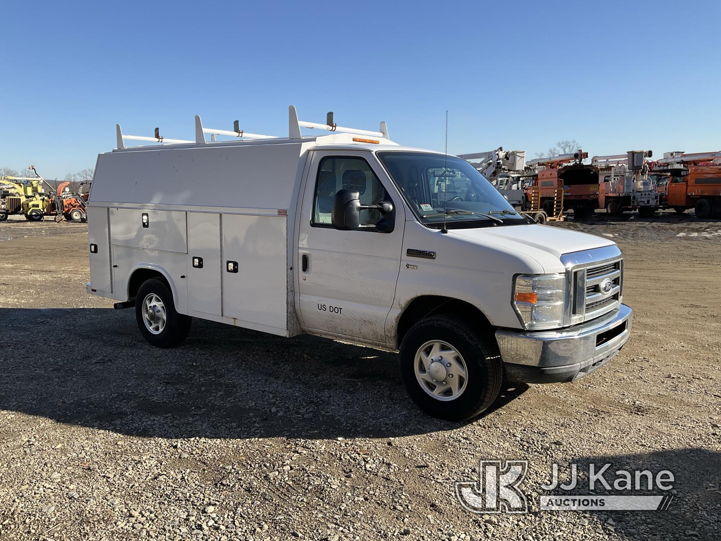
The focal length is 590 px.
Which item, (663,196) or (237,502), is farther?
(663,196)

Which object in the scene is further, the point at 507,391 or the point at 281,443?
the point at 507,391

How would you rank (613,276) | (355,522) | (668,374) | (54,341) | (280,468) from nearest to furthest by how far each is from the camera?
1. (355,522)
2. (280,468)
3. (613,276)
4. (668,374)
5. (54,341)

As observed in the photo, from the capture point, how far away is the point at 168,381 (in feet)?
19.8

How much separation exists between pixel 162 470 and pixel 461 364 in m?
2.41

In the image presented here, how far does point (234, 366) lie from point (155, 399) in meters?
1.19

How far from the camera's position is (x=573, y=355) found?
14.9 ft

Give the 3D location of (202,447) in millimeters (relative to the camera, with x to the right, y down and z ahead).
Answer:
(-1218, 1359, 4520)

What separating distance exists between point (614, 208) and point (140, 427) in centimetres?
3003

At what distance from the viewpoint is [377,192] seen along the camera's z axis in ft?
17.4

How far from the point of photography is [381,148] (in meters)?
5.53

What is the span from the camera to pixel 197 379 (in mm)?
6078

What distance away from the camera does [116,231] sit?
24.8 feet

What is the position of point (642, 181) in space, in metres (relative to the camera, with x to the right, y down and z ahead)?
(14.00, -4.39, 29.12)

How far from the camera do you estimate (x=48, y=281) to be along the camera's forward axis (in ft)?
42.6

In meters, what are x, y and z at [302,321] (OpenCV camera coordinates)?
(-0.58, 0.51, 5.90)

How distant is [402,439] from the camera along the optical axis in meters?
4.66

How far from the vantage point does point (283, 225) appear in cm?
575

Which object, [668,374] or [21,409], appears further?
[668,374]

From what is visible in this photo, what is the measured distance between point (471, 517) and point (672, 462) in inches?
67.2

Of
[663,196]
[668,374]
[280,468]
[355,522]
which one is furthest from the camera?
[663,196]

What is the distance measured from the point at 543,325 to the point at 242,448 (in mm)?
2483

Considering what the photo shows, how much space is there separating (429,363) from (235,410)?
5.85 ft
